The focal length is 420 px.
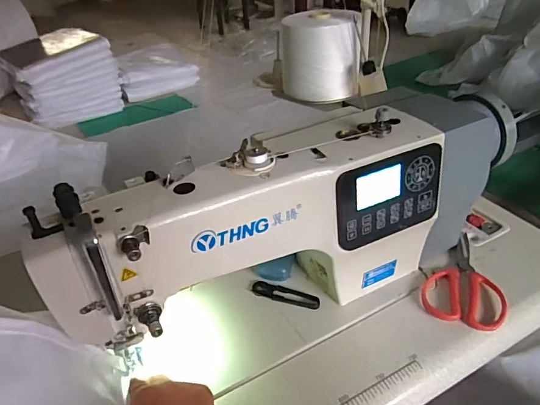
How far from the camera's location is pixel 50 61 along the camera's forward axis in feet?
8.34

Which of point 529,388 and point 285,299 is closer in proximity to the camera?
point 285,299

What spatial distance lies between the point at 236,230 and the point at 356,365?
22.9cm

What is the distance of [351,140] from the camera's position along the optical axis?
0.48 m

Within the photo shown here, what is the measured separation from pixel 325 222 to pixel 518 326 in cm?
30.6

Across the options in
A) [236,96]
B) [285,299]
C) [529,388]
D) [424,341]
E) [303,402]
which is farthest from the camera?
[236,96]

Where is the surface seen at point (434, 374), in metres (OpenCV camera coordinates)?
(0.197, 0.205, 0.500)

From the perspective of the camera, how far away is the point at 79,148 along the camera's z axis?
4.261 feet

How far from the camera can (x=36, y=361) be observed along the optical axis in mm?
379

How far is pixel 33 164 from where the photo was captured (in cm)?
113.3

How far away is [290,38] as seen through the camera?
821mm

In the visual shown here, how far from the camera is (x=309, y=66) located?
827 mm

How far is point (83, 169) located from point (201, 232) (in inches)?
41.44

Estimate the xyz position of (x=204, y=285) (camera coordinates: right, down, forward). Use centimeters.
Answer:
(-9.5, 12.1, 60.6)

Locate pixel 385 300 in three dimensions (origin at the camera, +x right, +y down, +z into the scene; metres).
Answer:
(0.159, 0.135, 0.576)

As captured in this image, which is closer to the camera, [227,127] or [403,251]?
[403,251]

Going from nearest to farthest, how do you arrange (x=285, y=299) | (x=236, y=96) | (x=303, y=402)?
(x=303, y=402) → (x=285, y=299) → (x=236, y=96)

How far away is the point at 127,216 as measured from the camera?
384mm

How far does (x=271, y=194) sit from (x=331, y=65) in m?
0.49

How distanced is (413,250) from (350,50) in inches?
17.05

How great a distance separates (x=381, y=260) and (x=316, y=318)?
0.395ft

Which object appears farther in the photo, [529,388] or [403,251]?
[529,388]

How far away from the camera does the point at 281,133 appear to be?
51.3cm
